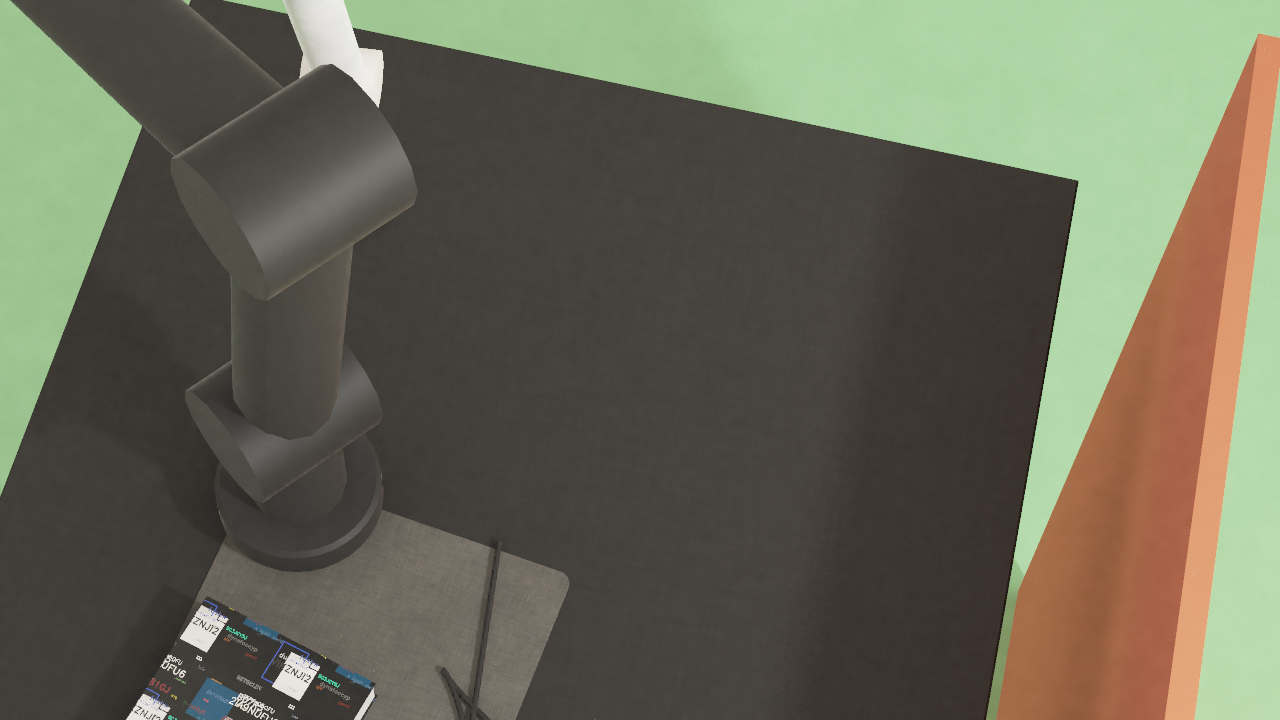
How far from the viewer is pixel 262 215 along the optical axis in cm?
148.1

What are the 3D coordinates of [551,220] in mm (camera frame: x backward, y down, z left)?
(-2198, -120, 76)

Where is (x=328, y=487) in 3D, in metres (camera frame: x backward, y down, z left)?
(-1.987, 0.099, 0.242)

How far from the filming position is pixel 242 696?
6.417 ft

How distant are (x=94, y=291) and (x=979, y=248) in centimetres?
75.3

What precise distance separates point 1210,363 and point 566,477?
526 millimetres

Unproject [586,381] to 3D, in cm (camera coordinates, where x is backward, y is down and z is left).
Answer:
(-212.6, 1.8, 4.4)

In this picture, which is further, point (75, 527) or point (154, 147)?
point (154, 147)

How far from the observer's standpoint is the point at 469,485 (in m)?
2.077

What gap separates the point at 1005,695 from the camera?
2899 mm

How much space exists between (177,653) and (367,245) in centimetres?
40.5

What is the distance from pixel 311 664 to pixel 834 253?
0.576 m

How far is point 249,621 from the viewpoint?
1985 mm

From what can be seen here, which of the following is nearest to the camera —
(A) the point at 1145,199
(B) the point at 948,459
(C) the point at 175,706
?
(C) the point at 175,706

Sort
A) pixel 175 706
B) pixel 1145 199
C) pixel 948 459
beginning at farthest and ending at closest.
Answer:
pixel 1145 199 > pixel 948 459 > pixel 175 706

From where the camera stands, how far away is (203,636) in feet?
6.489

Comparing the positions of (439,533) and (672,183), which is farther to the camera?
(672,183)

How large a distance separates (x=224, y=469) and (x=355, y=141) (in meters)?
0.597

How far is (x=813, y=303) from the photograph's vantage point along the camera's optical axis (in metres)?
2.169

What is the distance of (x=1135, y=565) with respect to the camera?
2.063 m

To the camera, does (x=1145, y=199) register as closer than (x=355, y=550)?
No

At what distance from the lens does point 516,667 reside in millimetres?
2004

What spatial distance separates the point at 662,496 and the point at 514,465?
4.86 inches
